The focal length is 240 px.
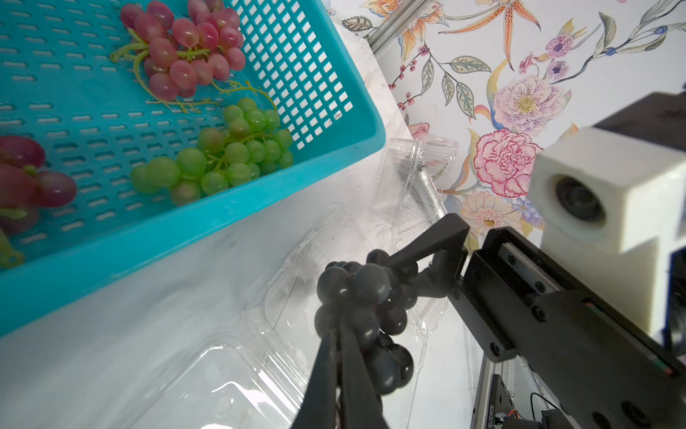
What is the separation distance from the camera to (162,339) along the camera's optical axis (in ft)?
0.498

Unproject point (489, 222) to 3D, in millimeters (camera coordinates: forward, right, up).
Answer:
(608, 378, -31)

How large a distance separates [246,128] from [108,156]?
9.4cm

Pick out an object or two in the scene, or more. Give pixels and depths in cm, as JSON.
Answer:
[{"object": "teal basket", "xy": [208, 229], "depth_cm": 9.4}]

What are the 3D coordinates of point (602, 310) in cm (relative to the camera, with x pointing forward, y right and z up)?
(10.5, 11.5, -4.1)

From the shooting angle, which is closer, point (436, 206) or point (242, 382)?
point (242, 382)

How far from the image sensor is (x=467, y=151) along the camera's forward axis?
23.54 inches

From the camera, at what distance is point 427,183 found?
0.468 meters

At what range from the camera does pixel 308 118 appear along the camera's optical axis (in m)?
0.259

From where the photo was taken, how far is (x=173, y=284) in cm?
16.5

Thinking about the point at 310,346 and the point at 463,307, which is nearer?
the point at 463,307

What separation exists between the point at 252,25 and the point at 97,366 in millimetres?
296

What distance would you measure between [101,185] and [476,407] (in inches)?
20.92

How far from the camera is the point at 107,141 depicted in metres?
0.164

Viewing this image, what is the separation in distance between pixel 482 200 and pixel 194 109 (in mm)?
628

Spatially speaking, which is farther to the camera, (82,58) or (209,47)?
(209,47)

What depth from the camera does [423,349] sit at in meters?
0.332

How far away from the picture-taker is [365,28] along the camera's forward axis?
59.5 centimetres
